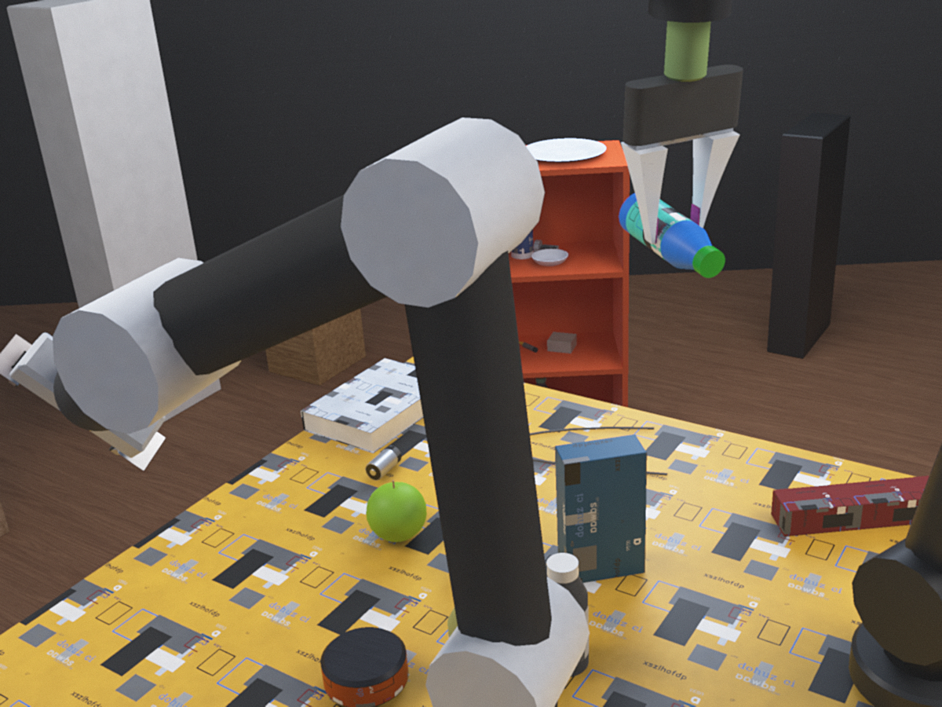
Input: Tell me the distance between the camera and the can at (364, 667). (Unit: millimeters)
Output: Judging by eye, the can at (364, 667) is 1011mm from the camera.
Input: Is the distance from the camera to the book at (368, 408) smaller than the distance from the camera to the bottle at (675, 239)?
Output: nope
Input: What's the depth to the point at (439, 23)? (Unit: millimeters)
Output: The z-distance from the camera to the point at (439, 23) is 3933mm.
Input: How far from the camera would you say the point at (502, 199) is? (Unit: millimeters)
Output: Along the camera's viewing axis, the point at (502, 199) is 616mm out.
Input: Is the gap between the camera and the box at (602, 506) smaller than 600mm?
Output: nope
Input: What distance separates the point at (646, 363) from the camera? (Unit: millimeters)
Output: The estimated depth of the point at (646, 363) from the camera is 3620mm.
